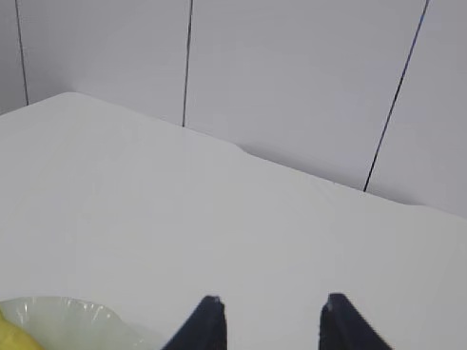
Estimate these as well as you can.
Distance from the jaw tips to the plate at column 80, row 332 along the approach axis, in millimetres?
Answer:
287 millimetres
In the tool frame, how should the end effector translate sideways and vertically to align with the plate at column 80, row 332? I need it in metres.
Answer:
left: 0.188 metres and down: 0.236 metres
